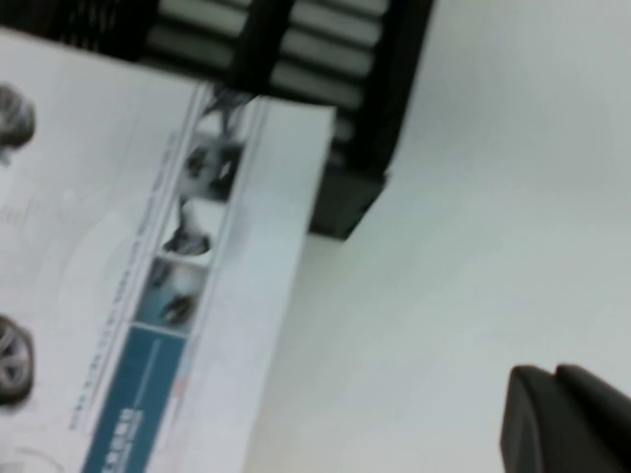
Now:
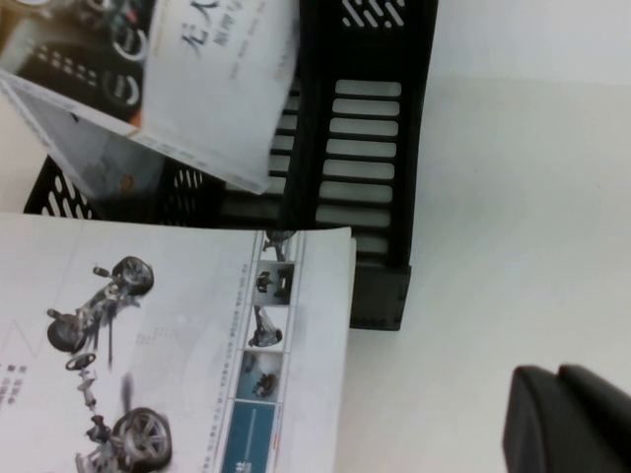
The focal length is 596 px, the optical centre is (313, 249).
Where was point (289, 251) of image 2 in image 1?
[240, 125]
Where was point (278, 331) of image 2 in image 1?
[207, 237]
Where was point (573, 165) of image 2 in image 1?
[585, 73]
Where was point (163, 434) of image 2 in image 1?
[23, 355]
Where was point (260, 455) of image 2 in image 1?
[157, 402]
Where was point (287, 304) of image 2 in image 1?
[225, 201]
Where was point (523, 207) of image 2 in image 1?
[519, 114]
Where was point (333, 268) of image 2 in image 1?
[297, 164]
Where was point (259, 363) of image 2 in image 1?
[174, 277]
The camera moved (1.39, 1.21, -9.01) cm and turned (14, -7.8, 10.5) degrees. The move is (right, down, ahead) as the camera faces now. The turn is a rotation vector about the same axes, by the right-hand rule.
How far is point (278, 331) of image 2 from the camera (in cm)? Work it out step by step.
Match in image 1: (207, 237)
Lens distortion: small
With the camera's turn undone = (207, 237) rotated by (-14, 7.8, -10.5) degrees = (300, 396)
Disparity in y = 396 - 331 = 65 px
Pixels from centre = 396 - 249 = 147 px
Depth = (focal length × move down - pixels from centre × move ahead) / disparity = (596 × 1.21 - 147 × (-9.01)) / 65 = (721.16 - (-1324.47)) / 65 = 2045.63 / 65 = 31.5 cm
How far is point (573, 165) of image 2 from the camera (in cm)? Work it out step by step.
Match in image 1: (585, 73)
Lens distortion: small
With the camera's turn undone = (585, 73) rotated by (-14, 7.8, -10.5) degrees = (647, 162)
Disparity in x = 647 - 573 = 74 px
Pixels from centre = 647 - 313 = 334 px
Depth = (focal length × move right - pixels from centre × move ahead) / disparity = (596 × 1.39 - 334 × (-9.01)) / 74 = (828.44 - (-3009.34)) / 74 = 3837.78 / 74 = 51.9 cm
